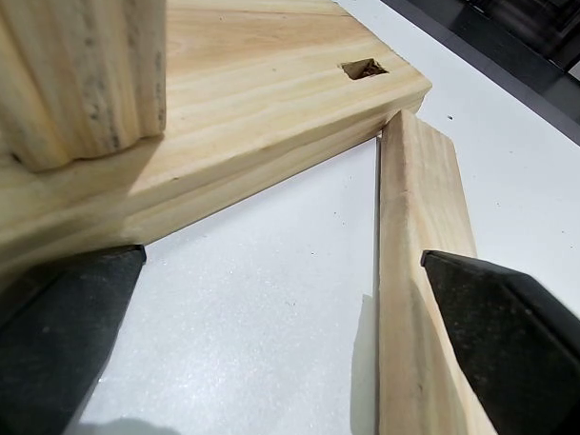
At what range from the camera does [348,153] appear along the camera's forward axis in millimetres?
164

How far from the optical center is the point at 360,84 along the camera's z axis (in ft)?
0.502

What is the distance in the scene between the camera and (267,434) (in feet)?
0.256

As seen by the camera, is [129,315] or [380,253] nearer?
[129,315]

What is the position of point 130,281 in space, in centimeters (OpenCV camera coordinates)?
(-4.6, 1.9, 8.2)

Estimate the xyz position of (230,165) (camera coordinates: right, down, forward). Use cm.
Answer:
(-2.0, -1.7, 9.7)

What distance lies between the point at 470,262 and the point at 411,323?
31 millimetres

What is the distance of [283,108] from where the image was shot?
0.118 meters

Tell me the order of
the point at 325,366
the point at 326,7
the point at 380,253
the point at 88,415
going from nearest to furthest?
the point at 88,415 < the point at 325,366 < the point at 380,253 < the point at 326,7

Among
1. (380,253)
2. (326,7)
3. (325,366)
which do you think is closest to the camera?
(325,366)

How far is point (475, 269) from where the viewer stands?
2.83 inches

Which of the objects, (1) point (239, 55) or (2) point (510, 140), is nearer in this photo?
(1) point (239, 55)

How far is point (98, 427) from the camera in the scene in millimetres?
67

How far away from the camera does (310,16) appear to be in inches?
7.16

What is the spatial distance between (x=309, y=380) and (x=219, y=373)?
0.029m

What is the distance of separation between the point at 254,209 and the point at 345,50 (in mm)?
110

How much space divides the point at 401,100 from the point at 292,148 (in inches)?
3.15

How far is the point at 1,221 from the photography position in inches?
2.50

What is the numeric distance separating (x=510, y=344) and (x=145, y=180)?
9.5cm

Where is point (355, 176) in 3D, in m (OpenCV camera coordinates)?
(0.035, -0.022, 0.156)

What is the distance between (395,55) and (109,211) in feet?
0.576

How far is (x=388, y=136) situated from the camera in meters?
0.166

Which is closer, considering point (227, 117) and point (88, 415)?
point (88, 415)
